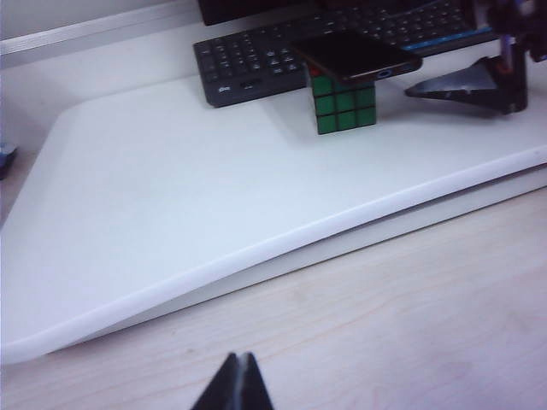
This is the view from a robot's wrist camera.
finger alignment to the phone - right by 6.9 cm; up by 2.7 cm
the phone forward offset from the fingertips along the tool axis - 30.6 cm
